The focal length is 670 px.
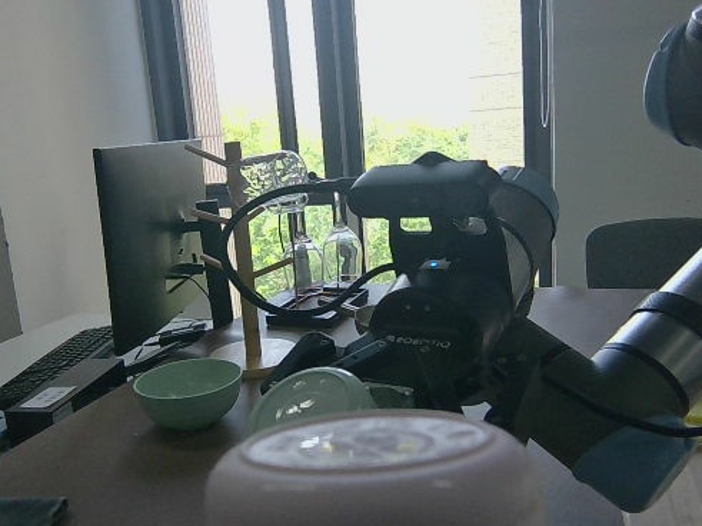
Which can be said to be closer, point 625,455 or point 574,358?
point 625,455

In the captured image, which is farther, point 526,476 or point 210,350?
point 210,350

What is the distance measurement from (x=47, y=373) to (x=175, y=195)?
16.70 inches

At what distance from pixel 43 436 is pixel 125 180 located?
41.1 centimetres

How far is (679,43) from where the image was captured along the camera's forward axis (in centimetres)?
63.5

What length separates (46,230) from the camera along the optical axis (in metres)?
2.486

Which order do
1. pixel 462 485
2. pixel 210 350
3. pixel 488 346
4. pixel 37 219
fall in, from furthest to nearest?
1. pixel 37 219
2. pixel 210 350
3. pixel 488 346
4. pixel 462 485

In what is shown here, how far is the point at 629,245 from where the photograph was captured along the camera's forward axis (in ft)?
6.055

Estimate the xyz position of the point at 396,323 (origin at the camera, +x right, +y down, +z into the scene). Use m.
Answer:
(0.027, 0.036, 0.400)

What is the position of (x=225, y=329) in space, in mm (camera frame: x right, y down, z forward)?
(-232, 123, 1220)

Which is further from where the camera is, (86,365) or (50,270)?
(50,270)

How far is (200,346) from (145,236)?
21.0 cm

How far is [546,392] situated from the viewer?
1.590 feet

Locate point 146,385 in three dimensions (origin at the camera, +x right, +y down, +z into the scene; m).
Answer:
(-0.261, 0.156, 0.842)

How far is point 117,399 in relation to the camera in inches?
36.36

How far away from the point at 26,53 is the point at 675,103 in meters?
2.407

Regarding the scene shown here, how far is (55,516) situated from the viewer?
2.048 feet

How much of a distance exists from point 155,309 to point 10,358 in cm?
54.2

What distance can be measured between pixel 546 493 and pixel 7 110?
91.69 inches

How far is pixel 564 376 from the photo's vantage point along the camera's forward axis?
1.593ft

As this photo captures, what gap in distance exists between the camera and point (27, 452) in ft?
2.552

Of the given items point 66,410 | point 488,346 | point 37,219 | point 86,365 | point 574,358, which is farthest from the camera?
point 37,219

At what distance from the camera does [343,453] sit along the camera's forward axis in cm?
9.4
